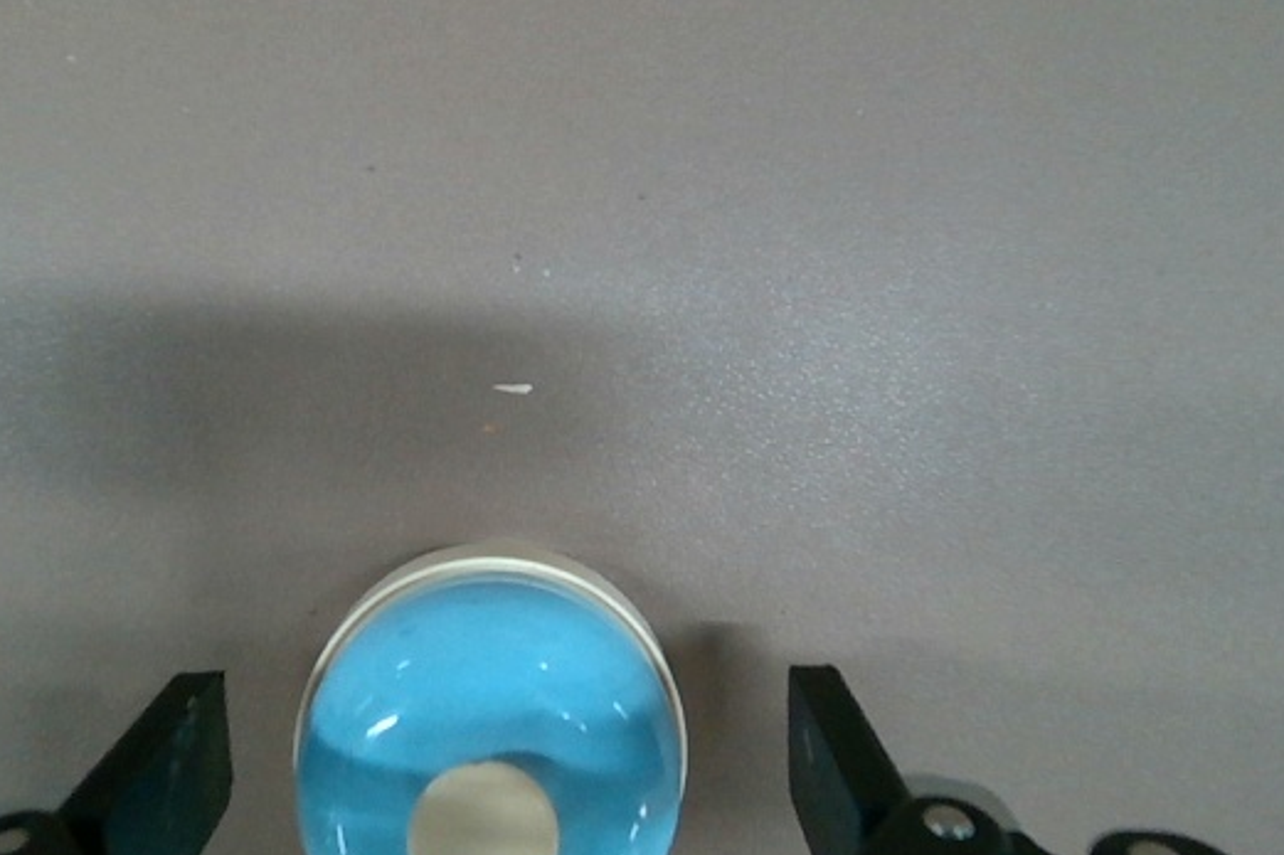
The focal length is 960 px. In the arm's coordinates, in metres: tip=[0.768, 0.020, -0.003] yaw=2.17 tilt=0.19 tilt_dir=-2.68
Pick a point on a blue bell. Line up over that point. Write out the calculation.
Blue bell: pixel (491, 765)
Spot straight below the gripper: (507, 685)
Error right in the picture ≈ -0.001 m
Error up in the picture ≈ -0.002 m
Picture right, in the arm's axes = (cos(yaw), sin(yaw)) = (cos(2.17), sin(2.17)) = (-0.564, 0.826)
Picture up, in the arm's axes = (-sin(yaw), cos(yaw)) = (-0.826, -0.564)
Move = error right × picture right + error up × picture up = -0.001 × (-0.564, 0.826) + (-0.002) × (-0.826, -0.564) = (0.002, 0.000) m
Target = tip + move = (0.768, 0.020) + (0.002, 0.000) = (0.770, 0.020) m
Length of the move = √(0.002² + 0.000²) = 0.002 m
Lined up to begin with (within 0.02 m)? 0.002 < 0.02, so yes
